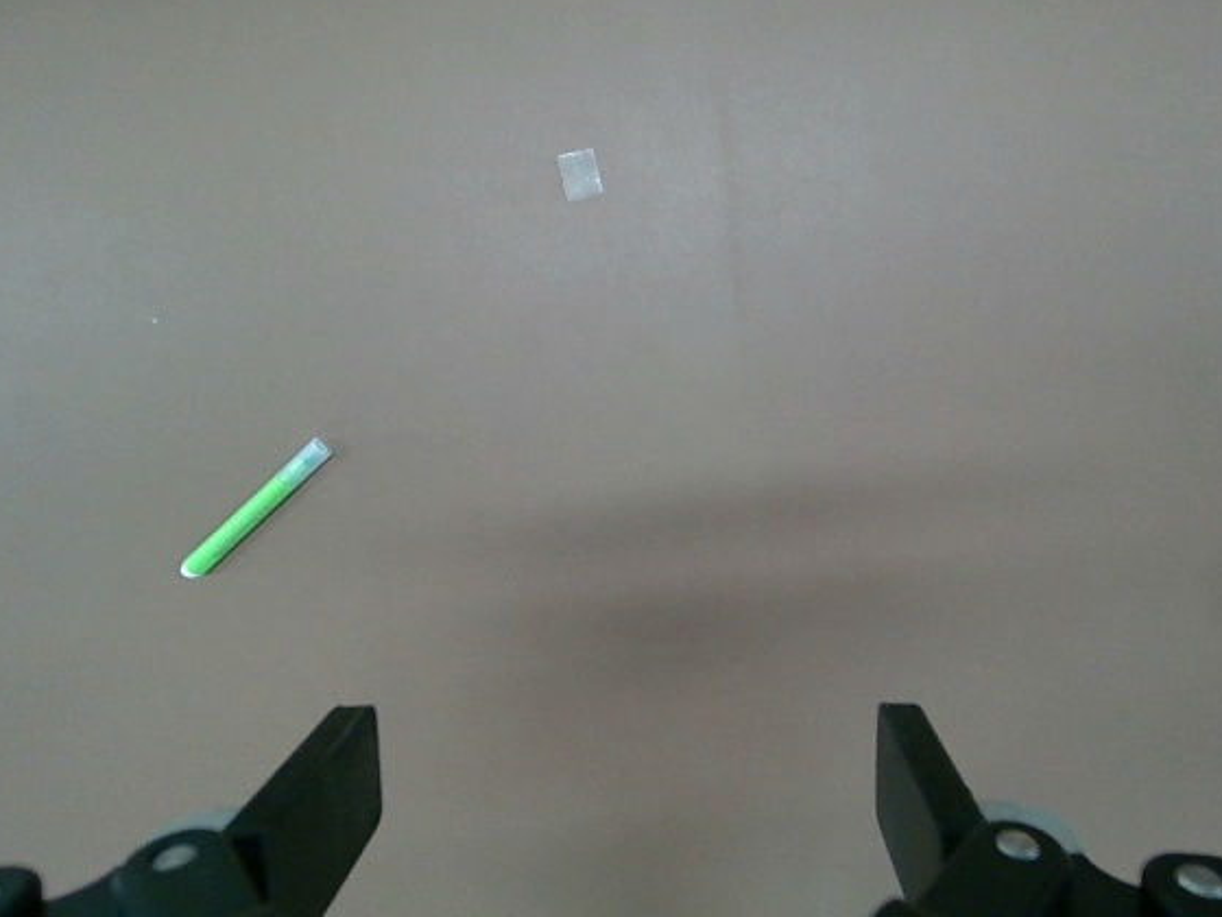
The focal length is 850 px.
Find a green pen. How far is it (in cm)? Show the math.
Position in the image: (286, 481)
Endpoints: (186, 574), (327, 443)
Size in pixels = √((327 - 186)² + (574 - 443)²) = 192 px
Physical size ≈ 13.3 cm
Depth = focal length · physical size / size in pixels = 850 · 13.3 / 192 = 58.9 cm
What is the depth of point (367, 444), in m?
0.57
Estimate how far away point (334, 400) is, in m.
0.57
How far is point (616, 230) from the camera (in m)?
0.55
